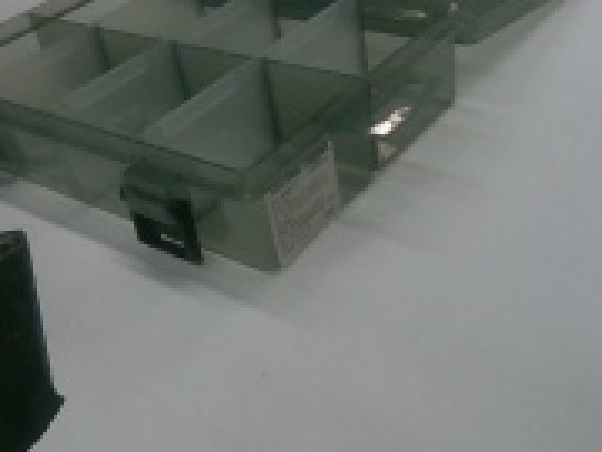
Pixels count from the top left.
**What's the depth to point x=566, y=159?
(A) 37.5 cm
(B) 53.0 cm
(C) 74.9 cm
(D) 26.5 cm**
(D)

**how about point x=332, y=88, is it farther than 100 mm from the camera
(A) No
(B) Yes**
(B)

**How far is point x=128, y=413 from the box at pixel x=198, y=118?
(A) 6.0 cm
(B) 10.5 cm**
(B)

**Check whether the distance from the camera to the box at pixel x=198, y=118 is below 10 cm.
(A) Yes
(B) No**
(B)

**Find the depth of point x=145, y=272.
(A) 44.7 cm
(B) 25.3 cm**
(B)

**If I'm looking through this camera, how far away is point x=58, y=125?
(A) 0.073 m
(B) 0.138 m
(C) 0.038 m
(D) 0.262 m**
(D)

